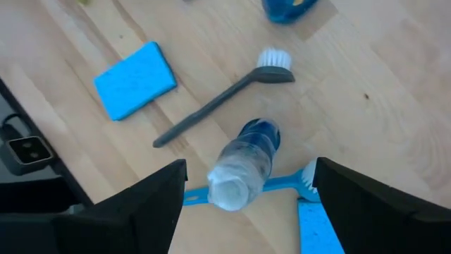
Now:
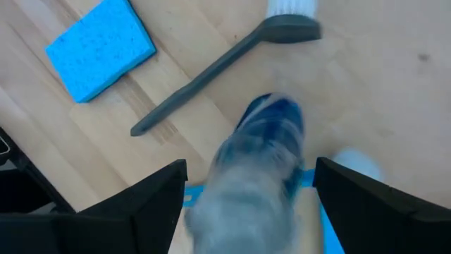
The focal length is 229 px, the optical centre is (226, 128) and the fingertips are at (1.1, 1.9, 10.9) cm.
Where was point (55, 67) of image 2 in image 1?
[98, 93]
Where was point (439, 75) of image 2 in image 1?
[376, 109]
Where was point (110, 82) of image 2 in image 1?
[140, 106]
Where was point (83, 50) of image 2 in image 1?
[121, 81]
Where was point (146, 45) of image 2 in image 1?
[170, 80]
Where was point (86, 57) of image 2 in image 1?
[123, 87]
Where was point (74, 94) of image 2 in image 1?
[110, 114]
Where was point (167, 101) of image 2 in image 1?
[182, 122]
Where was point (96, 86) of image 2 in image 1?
[128, 108]
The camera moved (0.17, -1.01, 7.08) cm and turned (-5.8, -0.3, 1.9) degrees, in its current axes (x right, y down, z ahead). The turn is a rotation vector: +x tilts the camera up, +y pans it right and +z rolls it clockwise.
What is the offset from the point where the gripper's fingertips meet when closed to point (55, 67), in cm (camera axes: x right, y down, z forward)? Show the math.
In image 1: (98, 93)
Lens distortion: small
Without the rotation = (98, 93) rotated by (5.8, 0.3, -1.9) degrees = (96, 73)
Disparity in x = 96 - 55 = 41 px
Pixels from centre = 96 - 226 = -130 px
Depth = (focal length × move right - pixels from centre × move ahead) / disparity = (229 × 0.17 - (-130) × 7.08) / 41 = (38.93 - (-920.4)) / 41 = 959.33 / 41 = 23.4 cm
Right of the camera ≈ -17.8 cm
Down from the camera ≈ -6.3 cm
From the fingertips = (right, down, depth) - fingertips = (-17.8, -6.3, 23.4) - (1.1, 1.9, 10.9) = (-18.9, -8.2, 12.5) cm
Between the fingers? no
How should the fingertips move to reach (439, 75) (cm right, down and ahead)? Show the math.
In image 1: (376, 109)
Lens distortion: small
Without the rotation = (376, 109) rotated by (5.8, 0.3, -1.9) degrees = (379, 80)
Disparity in x = 379 - 439 = -60 px
Pixels from centre = 379 - 226 = 153 px
Depth = (focal length × move right - pixels from centre × move ahead) / disparity = (229 × 0.17 - 153 × 7.08) / (-60) = (38.93 - 1083.24) / (-60) = -1044.31 / (-60) = 17.4 cm
Right of the camera ≈ 16.4 cm
Down from the camera ≈ -4.0 cm
From the fingertips = (right, down, depth) - fingertips = (16.4, -4.0, 17.4) - (1.1, 1.9, 10.9) = (15.3, -5.9, 6.5) cm
Between the fingers? no
